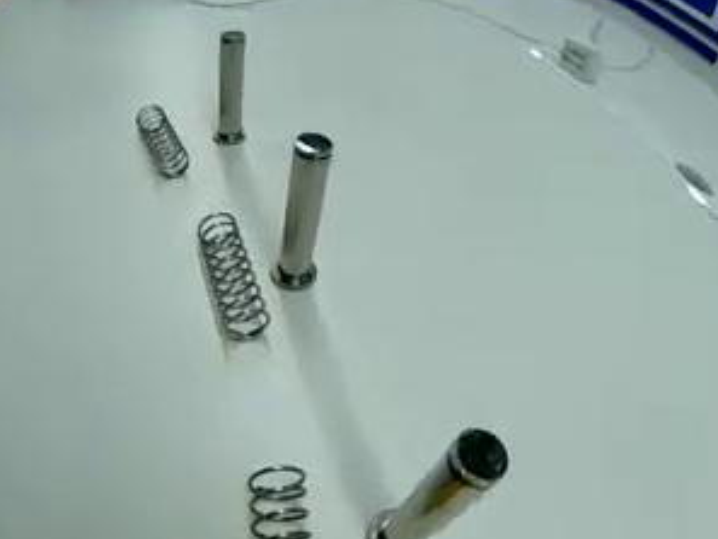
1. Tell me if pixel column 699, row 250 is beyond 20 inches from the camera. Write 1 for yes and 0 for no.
0
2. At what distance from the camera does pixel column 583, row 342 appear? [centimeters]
19.6
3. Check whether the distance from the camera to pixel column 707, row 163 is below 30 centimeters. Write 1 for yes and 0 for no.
0
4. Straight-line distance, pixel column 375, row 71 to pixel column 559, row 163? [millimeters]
141
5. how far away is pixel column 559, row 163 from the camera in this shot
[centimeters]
30.5
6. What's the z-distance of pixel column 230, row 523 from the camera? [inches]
4.7
